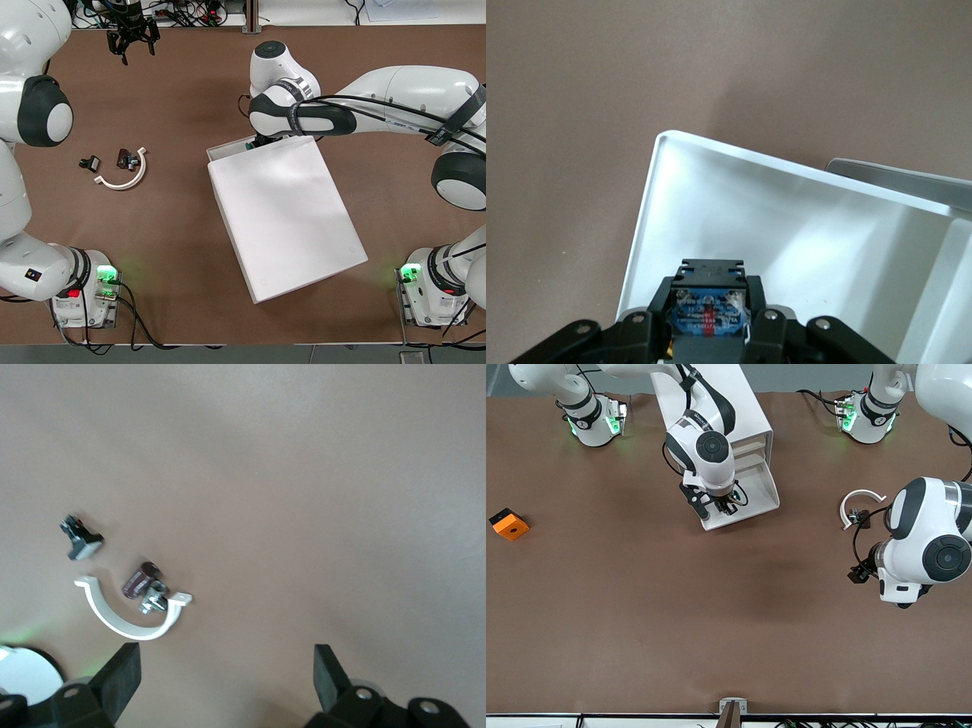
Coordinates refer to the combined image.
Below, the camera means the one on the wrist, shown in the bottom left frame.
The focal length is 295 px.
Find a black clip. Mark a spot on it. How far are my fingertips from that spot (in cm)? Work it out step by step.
Where the fingertips would meet: at (226, 660), depth ≈ 16.4 cm
Black clip: at (80, 537), depth ≈ 44.1 cm
Forward = object depth − fingertip depth = 44.1 − 16.4 = 27.7 cm
Right of the fingertips ≈ -23.9 cm
Down from the fingertips ≈ -8.0 cm
Total distance = √(forward² + right² + down²) = √(27.7² + (-23.9)² + (-8.0)²) = 37.4 cm
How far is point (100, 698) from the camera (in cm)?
11.5
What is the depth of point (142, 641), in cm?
50.8
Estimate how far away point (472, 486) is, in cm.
30.5
